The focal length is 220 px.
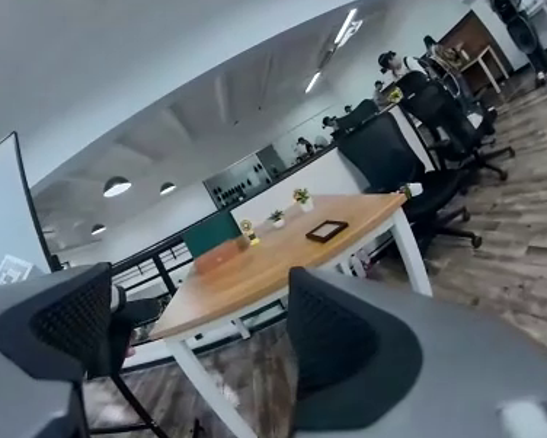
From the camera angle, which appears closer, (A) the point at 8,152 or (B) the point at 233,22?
(A) the point at 8,152

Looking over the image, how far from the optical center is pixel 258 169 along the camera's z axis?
7.140 meters

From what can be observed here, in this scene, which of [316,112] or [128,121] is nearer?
[128,121]

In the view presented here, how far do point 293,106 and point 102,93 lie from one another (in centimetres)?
628.7

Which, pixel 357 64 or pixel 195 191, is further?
pixel 195 191

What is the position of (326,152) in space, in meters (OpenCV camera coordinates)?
(0.441, -0.515, 1.770)

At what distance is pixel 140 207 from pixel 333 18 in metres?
7.197

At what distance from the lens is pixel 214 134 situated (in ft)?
20.904

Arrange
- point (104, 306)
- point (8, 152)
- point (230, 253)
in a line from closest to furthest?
point (104, 306)
point (8, 152)
point (230, 253)

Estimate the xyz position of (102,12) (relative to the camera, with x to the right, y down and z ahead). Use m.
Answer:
(-1.801, -2.331, 1.253)

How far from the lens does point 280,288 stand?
74.3 centimetres

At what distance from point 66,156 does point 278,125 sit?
6231 mm

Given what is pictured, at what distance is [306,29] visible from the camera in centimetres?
185.4

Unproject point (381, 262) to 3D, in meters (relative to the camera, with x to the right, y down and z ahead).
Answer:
(0.878, 0.368, 1.867)

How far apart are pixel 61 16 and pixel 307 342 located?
10.443ft

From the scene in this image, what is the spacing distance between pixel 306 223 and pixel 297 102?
6.773 meters

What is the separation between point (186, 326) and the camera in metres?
0.698

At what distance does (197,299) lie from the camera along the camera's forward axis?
866 mm

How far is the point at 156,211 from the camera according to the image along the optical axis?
6.538 metres

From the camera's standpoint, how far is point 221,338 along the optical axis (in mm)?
2028

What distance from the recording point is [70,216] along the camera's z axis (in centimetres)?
433.9

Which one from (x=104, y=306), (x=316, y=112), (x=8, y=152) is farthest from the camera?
(x=316, y=112)

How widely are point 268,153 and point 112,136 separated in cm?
577.5
